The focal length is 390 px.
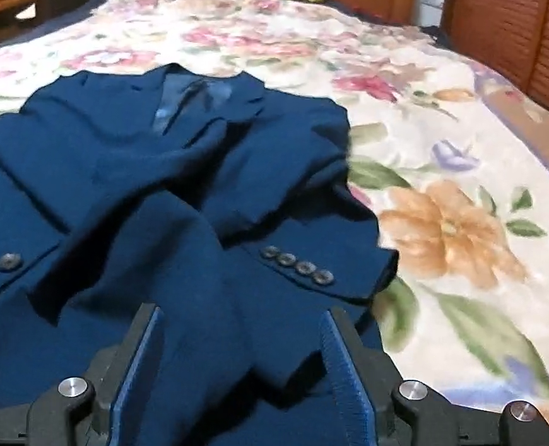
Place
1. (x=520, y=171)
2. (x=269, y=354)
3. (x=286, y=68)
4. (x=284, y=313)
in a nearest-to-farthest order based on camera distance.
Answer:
(x=269, y=354) < (x=284, y=313) < (x=520, y=171) < (x=286, y=68)

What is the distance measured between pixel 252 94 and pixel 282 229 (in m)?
0.297

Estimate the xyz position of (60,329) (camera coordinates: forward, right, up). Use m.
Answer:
(0.169, -0.106, -0.055)

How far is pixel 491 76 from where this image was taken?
696mm

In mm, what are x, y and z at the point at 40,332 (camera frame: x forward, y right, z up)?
(173, -123, -59)

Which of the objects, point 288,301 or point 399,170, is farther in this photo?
point 399,170

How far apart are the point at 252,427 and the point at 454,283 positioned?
19.7 centimetres

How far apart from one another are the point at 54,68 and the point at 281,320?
2.372ft

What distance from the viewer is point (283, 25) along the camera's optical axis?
1.266 metres

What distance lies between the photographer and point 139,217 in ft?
0.651

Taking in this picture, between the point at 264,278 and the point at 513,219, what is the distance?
11.78 inches

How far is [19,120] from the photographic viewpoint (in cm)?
37.1

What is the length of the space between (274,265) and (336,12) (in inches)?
59.33

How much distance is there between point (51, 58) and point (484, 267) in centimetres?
89.7

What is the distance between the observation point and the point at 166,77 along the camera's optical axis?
1.834ft

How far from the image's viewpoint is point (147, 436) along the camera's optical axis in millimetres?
128

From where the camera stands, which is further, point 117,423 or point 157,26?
point 157,26

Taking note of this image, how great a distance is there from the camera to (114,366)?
0.081 meters

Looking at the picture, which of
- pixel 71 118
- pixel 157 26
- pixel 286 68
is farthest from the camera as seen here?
pixel 157 26

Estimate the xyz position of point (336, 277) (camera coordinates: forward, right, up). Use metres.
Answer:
(0.241, 0.039, -0.034)

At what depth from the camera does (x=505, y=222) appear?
363 millimetres

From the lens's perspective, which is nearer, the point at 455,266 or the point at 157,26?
the point at 455,266

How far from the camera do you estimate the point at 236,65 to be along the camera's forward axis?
694 mm
